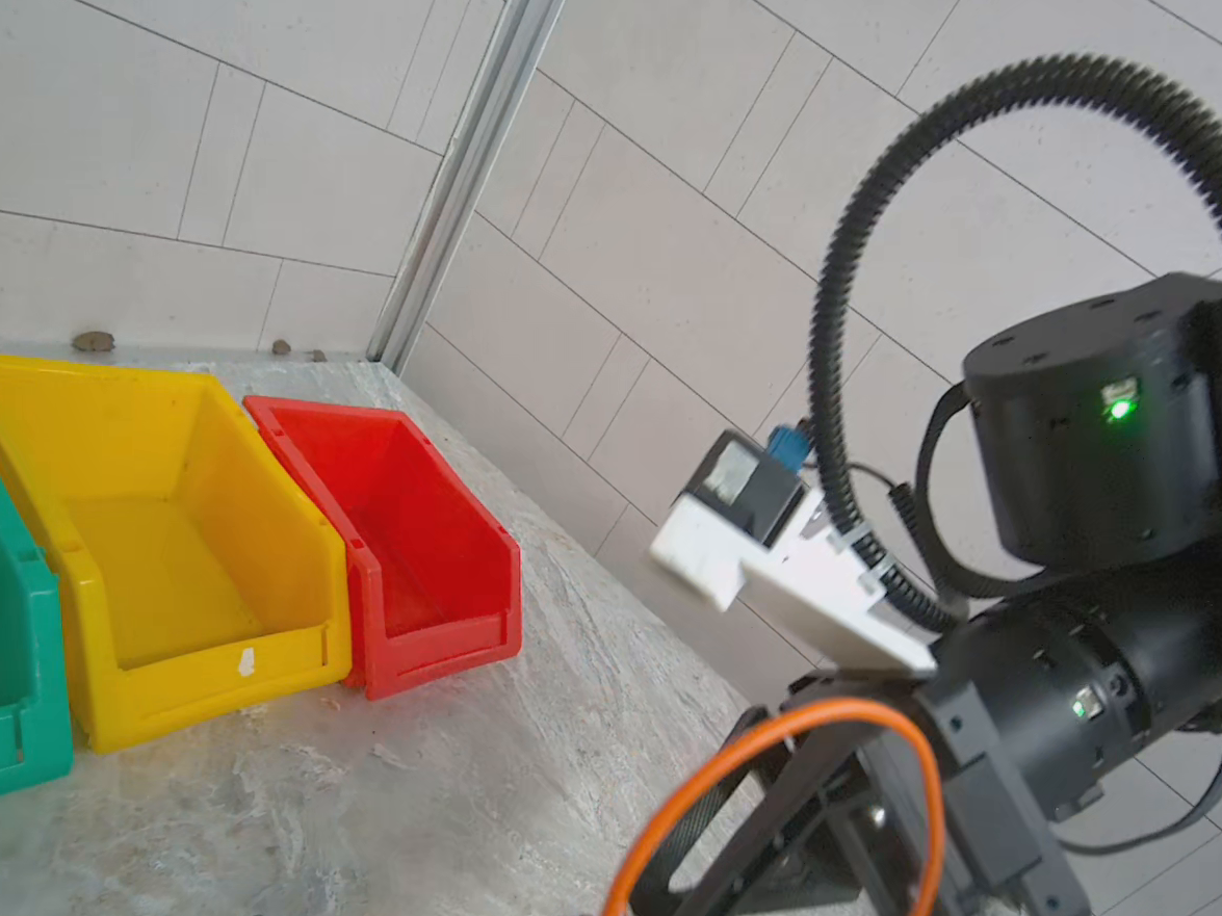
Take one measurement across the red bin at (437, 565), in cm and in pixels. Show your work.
Physical size ≈ 17.8 cm
Opposite edges: (356, 407), (453, 672)
Apparent size = √((453 − 356)² + (672 − 407)²) = 282 px
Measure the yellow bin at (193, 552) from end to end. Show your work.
Physical size ≈ 17.8 cm
Opposite edges: (116, 367), (237, 708)
Apparent size = √((237 − 116)² + (708 − 367)²) = 362 px
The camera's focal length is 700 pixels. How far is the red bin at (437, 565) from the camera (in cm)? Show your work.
Depth = focal length × physical size / apparent size = 700 × 17.8 / 282 = 44.2 cm
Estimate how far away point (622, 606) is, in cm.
62.2
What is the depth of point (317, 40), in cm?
49.6
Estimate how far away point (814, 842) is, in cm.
19.9
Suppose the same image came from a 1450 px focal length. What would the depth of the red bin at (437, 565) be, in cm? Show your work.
Depth = focal length × physical size / apparent size = 1450 × 17.8 / 282 = 91.5 cm
